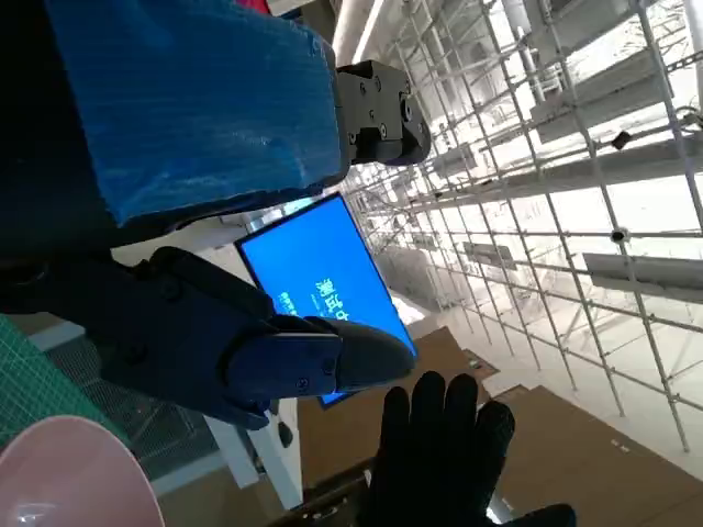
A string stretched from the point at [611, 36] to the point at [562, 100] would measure 0.53 meters.
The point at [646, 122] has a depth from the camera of 2.40 meters.
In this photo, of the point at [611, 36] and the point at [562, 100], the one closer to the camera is the point at [611, 36].
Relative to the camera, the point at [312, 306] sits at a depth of 1.33 meters.
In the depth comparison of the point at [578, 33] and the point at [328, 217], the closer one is the point at [328, 217].
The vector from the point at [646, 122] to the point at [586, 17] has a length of 0.73 meters.
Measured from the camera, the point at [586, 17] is 2.53 meters away.
